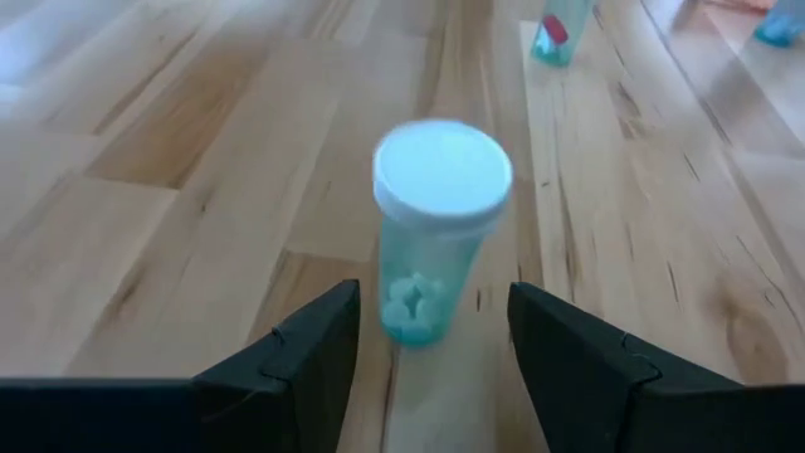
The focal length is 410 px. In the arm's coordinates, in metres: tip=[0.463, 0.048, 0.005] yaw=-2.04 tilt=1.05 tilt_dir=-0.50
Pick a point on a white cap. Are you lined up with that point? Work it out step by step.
White cap: at (443, 165)
Going straight down, the gripper lands at: (442, 301)
Error right in the picture ~ -0.006 m
Error up in the picture ~ 0.003 m
Picture right, in the arm's axes = (cos(yaw), sin(yaw)) = (cos(-2.04), sin(-2.04)) = (-0.452, -0.892)
Picture up, in the arm's axes = (-sin(yaw), cos(yaw)) = (0.892, -0.452)
Move = error right * picture right + error up * picture up = -0.006 * (-0.452, -0.892) + 0.003 * (0.892, -0.452) = (0.005, 0.004) m
Goal = tip + move = (0.463, 0.048) + (0.005, 0.004) = (0.468, 0.052) m
Distance to move = sqrt(0.005**2 + 0.004**2) = 0.006 m
Lined up (within 0.02 m)? 0.006 < 0.02, so yes
